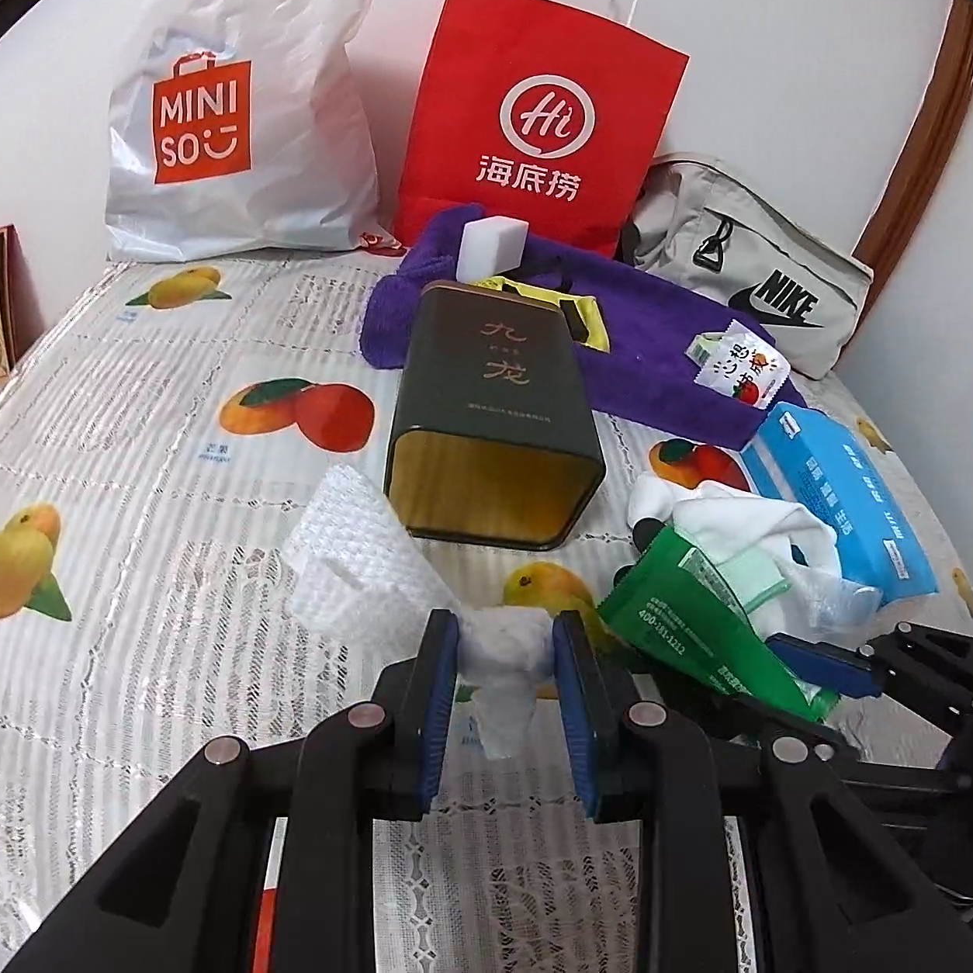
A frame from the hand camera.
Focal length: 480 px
Of the purple towel and the dark tin, the camera is farther from the purple towel.
Between the red paper bag and the grey Nike pouch, the lens is nearest to the red paper bag.
From where the picture was taken, the white bubble-wrap sheet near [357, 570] is about 4.6 in away.
Between the fruit-print tablecloth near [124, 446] and the small snack packet, the one more in the foreground is the fruit-print tablecloth.
The dark tin measures 3.0 in across.
